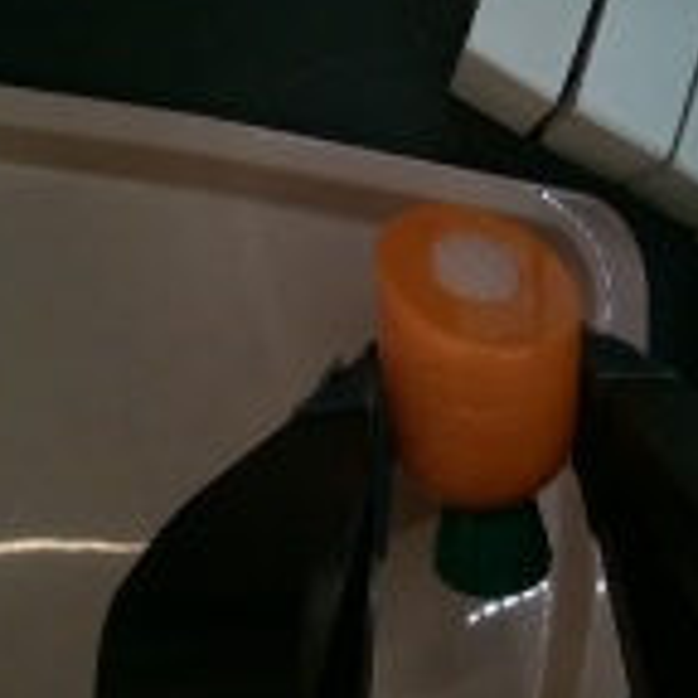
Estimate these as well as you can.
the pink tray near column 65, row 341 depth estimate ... 7.5 inches
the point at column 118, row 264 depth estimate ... 7.5 inches
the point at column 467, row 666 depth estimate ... 7.5 inches
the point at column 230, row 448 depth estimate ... 7.5 inches
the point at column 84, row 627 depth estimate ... 7.6 inches
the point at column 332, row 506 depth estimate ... 3.6 inches
